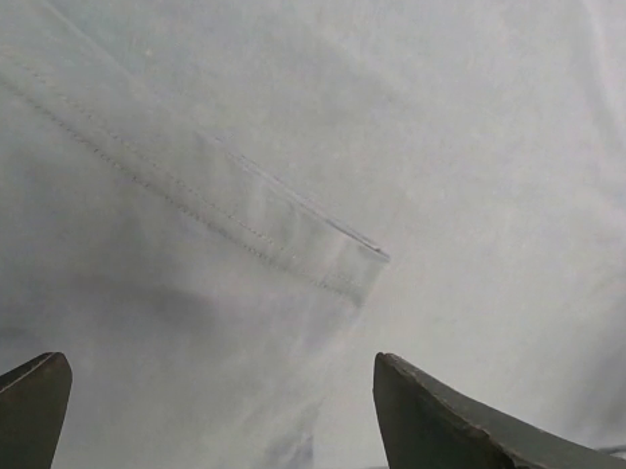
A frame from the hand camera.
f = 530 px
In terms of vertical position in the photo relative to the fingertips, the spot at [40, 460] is further down.
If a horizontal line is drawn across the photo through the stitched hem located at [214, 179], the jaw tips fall below it.
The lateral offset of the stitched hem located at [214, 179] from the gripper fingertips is 3 millimetres to the left.
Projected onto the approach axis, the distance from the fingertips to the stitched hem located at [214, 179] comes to 63 millimetres.
